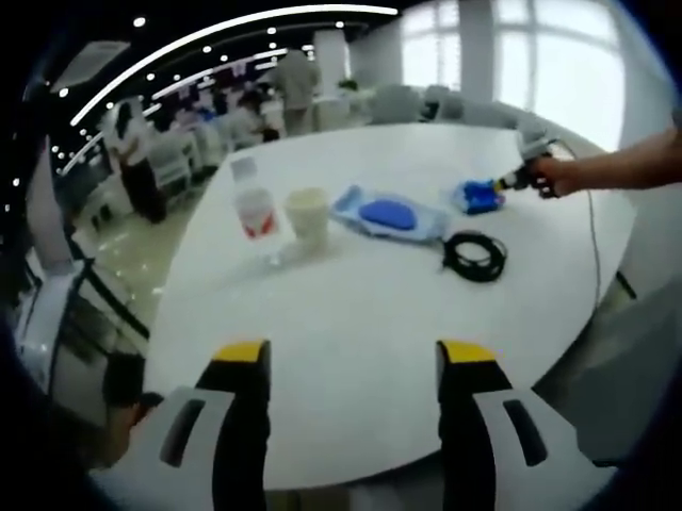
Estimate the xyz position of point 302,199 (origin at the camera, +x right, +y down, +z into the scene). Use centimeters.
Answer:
(-7.0, -7.6, 32.8)

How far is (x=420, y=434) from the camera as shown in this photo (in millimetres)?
157

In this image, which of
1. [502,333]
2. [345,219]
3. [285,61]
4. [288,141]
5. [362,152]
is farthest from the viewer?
[285,61]

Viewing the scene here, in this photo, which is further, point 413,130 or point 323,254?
point 413,130

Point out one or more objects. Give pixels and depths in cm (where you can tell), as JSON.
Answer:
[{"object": "flat blue-and-white wipes pack", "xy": [391, 216], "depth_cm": 39.9}, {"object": "round white worktop", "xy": [351, 319], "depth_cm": 26.6}, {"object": "cream paper cup", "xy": [308, 218], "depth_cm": 32.0}, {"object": "red label", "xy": [257, 214], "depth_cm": 27.9}, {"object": "coiled black cable", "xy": [476, 257]}, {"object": "blue plastic snack bag", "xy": [478, 196], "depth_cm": 42.2}]

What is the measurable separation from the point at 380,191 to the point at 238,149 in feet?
7.61

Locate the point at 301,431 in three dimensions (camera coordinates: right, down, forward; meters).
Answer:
(-0.048, 0.179, 0.167)

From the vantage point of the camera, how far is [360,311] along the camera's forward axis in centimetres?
27.5

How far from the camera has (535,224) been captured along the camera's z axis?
1.260 ft

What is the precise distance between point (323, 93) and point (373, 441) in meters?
6.02

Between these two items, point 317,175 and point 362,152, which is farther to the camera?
point 362,152

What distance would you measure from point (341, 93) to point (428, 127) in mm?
2683

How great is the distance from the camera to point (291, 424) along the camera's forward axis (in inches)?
6.81

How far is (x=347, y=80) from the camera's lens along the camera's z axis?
9.307 feet

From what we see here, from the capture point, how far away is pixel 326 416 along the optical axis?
0.18 metres

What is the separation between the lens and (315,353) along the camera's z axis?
23.5 cm

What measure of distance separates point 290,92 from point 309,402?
284.6cm

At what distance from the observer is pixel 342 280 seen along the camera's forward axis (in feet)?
1.03
